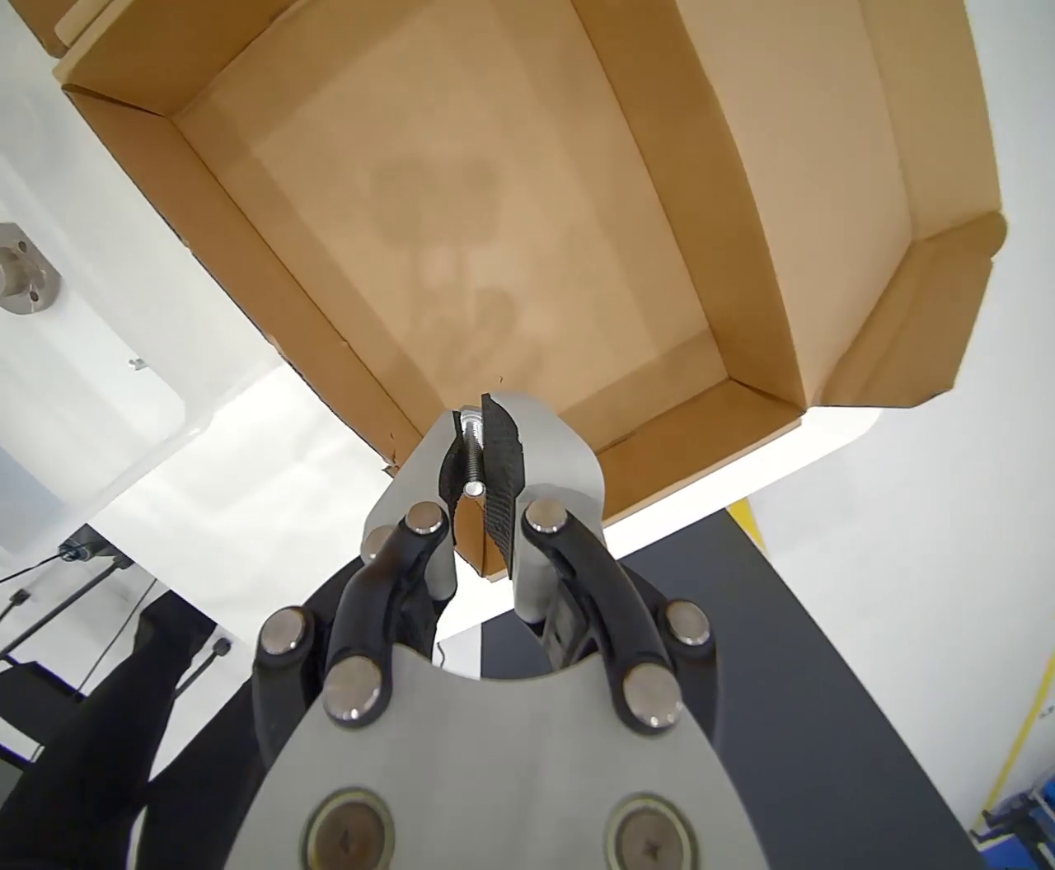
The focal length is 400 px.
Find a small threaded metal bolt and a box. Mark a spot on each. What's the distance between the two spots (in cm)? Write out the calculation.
Small threaded metal bolt: at (471, 436), depth ≈ 12.5 cm
Box: at (690, 225), depth ≈ 20.7 cm
Difference in the image plane ≈ 15.6 cm
Depth difference = 20.7 − 12.5 = 8.2 cm
Distance = √(difference in the image plane² + depth difference²) = √(15.6² + 8.2²) = 17.6 cm
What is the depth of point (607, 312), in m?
0.246
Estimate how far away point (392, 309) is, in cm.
24.1
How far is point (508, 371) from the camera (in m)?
0.260
